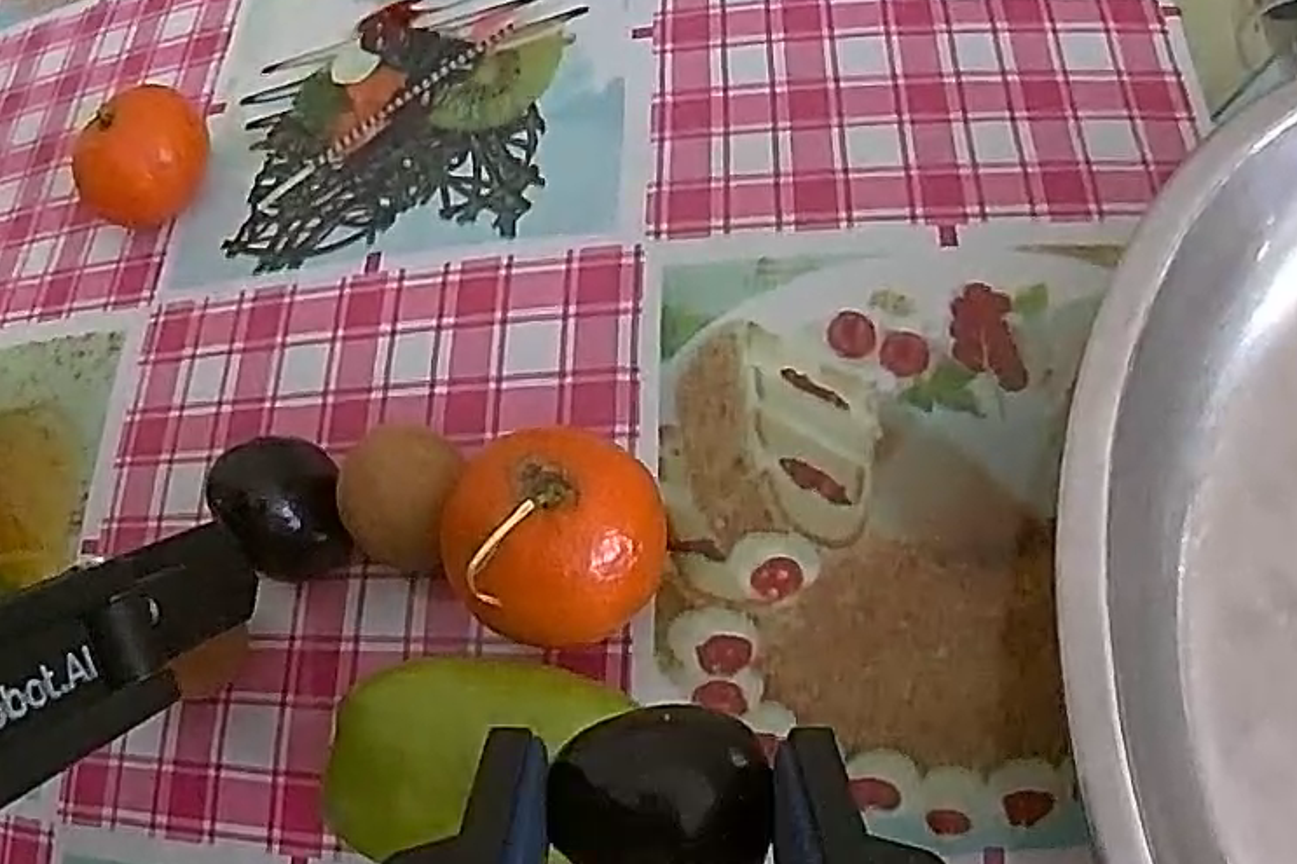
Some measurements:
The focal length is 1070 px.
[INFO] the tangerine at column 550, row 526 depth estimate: 16.6 cm
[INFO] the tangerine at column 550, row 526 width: 3.7 cm
